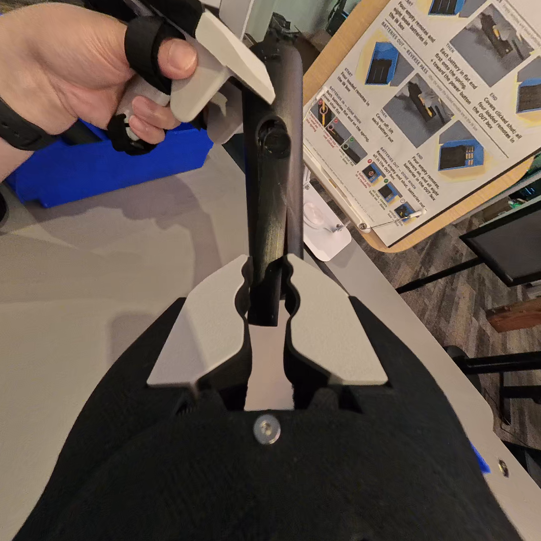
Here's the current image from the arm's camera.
Give an estimate of the distance between the grey table at pixel column 88, row 278 and the blue bin at pixel column 96, row 172. Answer: 142 millimetres
Give me the direct distance from the point at column 436, row 69 to the point at column 450, row 91. Answer: 36 millimetres
How much distance separates the camera from the point at column 46, row 364? Answer: 243 millimetres
